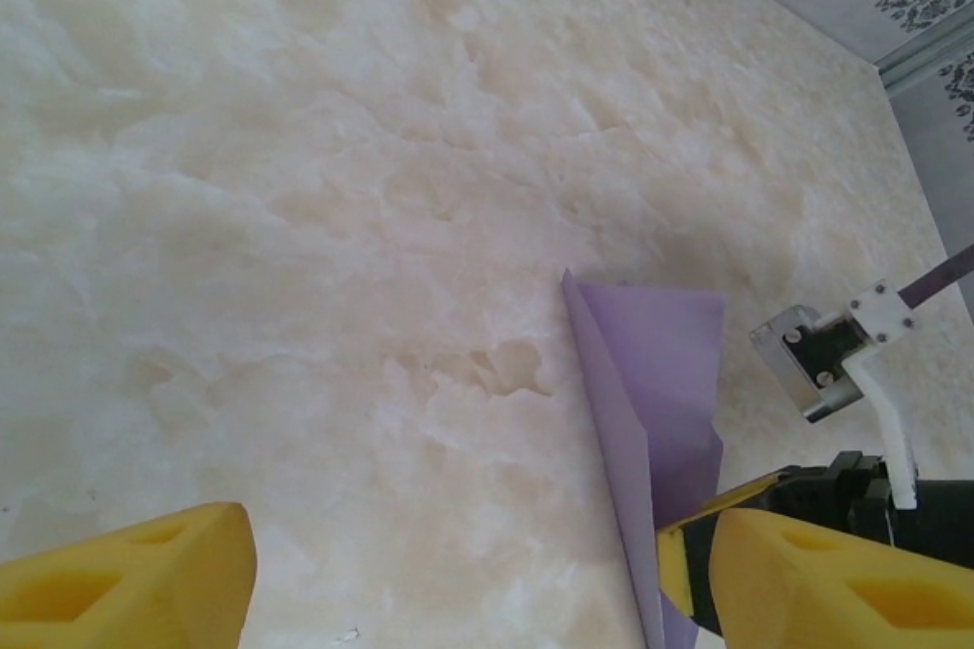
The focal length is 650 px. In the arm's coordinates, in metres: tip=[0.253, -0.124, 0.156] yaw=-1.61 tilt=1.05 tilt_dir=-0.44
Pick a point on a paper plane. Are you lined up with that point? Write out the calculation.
Paper plane: pixel (661, 381)
Going straight down, the gripper lands at: (218, 583)
Offset right in the image: about 0.209 m
Offset up in the image: about 0.108 m
Image right, in the arm's axes = (cos(yaw), sin(yaw)) = (cos(-1.61), sin(-1.61)) = (-0.039, -0.999)
Image up, in the arm's axes = (-sin(yaw), cos(yaw)) = (0.999, -0.039)
Move = offset right * image right + offset up * image up = 0.209 * (-0.039, -0.999) + 0.108 * (0.999, -0.039) = (0.100, -0.213) m
New position = tip + move = (0.253, -0.124) + (0.100, -0.213) = (0.353, -0.337) m
Length of the move = sqrt(0.100^2 + (-0.213)^2) = 0.235 m
Lined up (within 0.02 m)? 0.235 >= 0.02, so no
